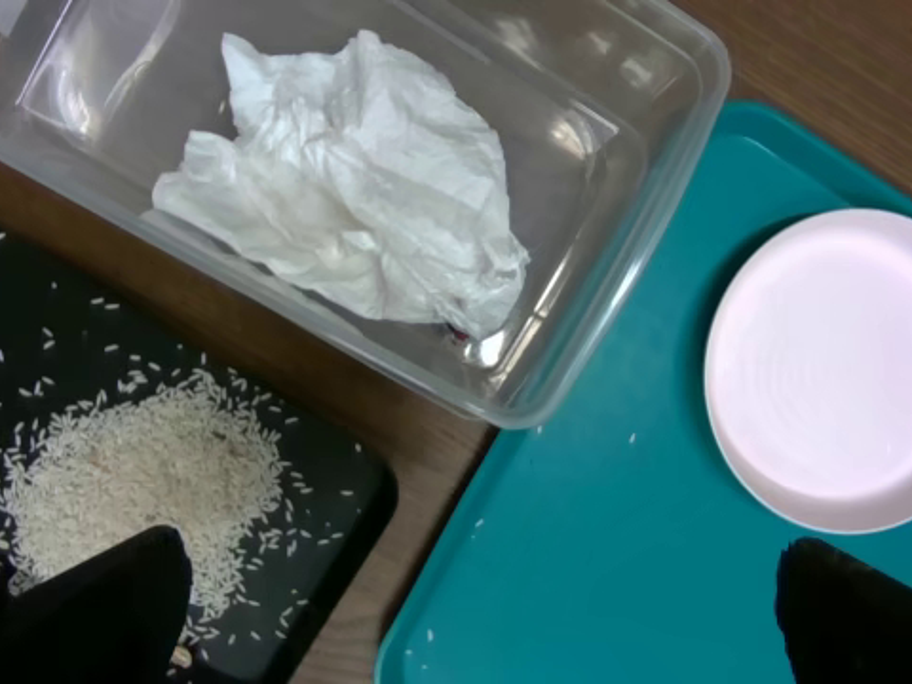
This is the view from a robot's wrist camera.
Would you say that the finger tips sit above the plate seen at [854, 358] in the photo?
no
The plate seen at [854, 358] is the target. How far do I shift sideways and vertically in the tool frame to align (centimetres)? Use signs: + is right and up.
(22.4, -10.0)
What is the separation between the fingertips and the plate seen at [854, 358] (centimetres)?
35.8
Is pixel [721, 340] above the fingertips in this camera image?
yes
